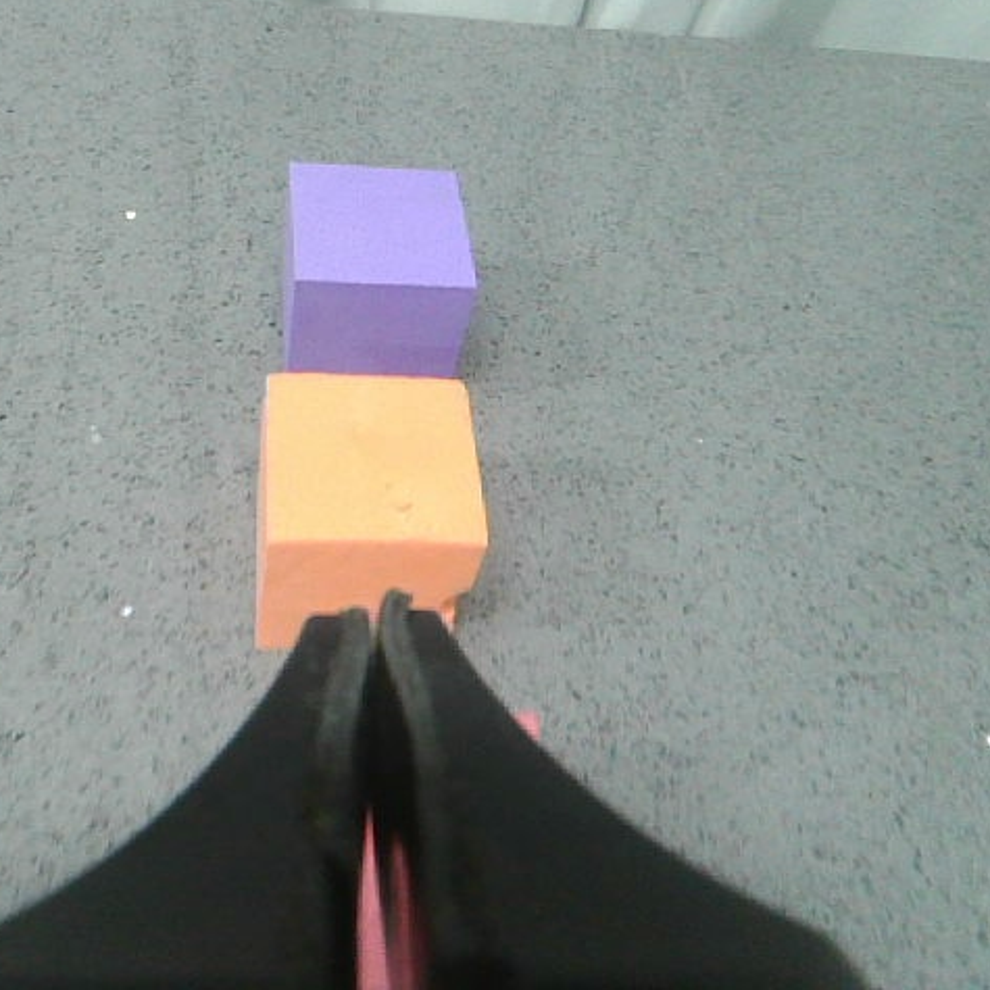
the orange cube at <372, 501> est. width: 6 cm
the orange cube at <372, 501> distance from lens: 28 cm
